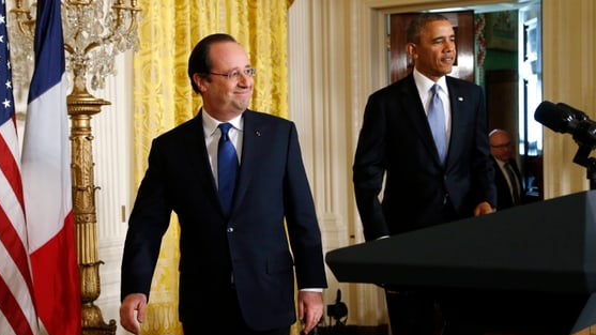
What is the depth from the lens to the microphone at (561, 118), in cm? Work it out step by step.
Opposite edges: (536, 107), (579, 127)
True span across the line of sight ≈ 13.0 cm
Apparent span = √((579 − 536)² + (127 − 107)²) = 47 px
Focal length ≈ 920 px
Distance from the camera = focal length × true span ÷ apparent span = 920 × 13.0 ÷ 47 = 254.5 cm
